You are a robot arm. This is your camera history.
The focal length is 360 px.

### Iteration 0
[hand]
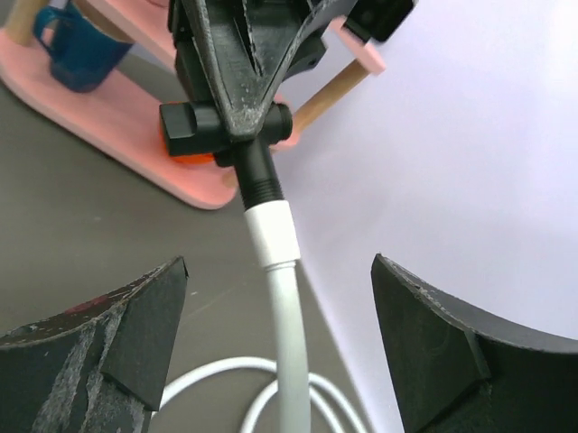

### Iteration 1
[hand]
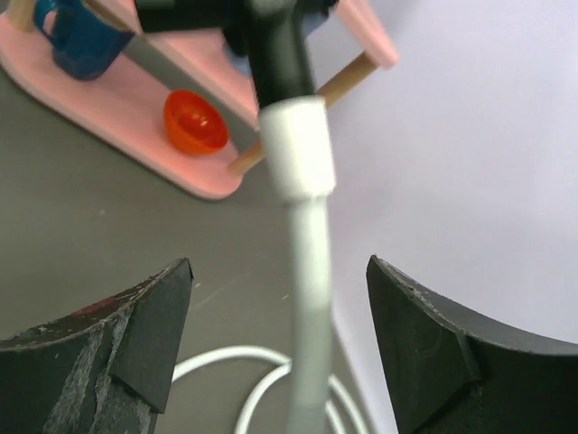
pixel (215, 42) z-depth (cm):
47.4
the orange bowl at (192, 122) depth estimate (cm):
57.4
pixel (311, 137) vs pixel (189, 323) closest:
pixel (311, 137)
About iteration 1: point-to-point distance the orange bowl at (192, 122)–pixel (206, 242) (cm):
19.5
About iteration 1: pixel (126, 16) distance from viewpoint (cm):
37.0
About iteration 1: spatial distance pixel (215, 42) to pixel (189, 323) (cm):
37.9
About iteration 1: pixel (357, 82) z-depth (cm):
50.5
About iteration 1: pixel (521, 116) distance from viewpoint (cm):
56.9
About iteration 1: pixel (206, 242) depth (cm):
56.2
